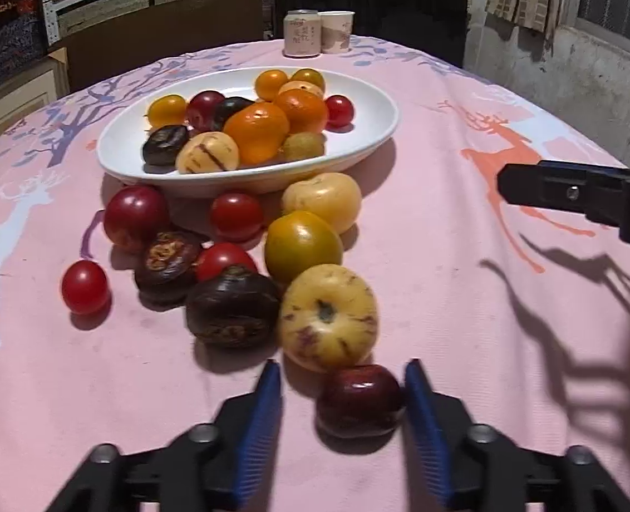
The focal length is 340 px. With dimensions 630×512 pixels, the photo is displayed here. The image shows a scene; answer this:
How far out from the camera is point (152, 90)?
44.8 centimetres

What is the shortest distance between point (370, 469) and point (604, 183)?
136 millimetres

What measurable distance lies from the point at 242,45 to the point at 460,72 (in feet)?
1.45

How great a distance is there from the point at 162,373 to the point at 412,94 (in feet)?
1.32

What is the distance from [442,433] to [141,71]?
0.73 meters

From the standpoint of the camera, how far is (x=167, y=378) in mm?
133

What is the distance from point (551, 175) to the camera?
0.11 metres

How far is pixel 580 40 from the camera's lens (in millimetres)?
891

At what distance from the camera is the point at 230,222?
0.18 m

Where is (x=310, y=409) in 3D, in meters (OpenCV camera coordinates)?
(-0.002, 0.059, 0.123)

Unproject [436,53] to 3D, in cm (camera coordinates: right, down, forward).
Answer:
(59.3, -105.7, 145.6)

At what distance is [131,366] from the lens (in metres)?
0.14

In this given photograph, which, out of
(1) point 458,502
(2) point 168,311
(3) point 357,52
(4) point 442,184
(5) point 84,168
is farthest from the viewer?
(3) point 357,52

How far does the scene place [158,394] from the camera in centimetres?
12.7

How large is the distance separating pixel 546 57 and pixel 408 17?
2.186 ft

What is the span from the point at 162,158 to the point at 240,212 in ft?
0.33

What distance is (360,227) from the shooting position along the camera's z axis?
0.20 meters

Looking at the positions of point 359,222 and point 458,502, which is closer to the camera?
point 458,502

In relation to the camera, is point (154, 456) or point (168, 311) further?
point (168, 311)

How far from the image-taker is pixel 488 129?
32.5 cm

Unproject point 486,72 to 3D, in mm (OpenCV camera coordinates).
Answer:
(877, -997, 1462)

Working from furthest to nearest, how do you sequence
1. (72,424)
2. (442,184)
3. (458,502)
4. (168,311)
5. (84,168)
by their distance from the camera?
(84,168)
(442,184)
(168,311)
(72,424)
(458,502)

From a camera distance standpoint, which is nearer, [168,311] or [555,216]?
[168,311]
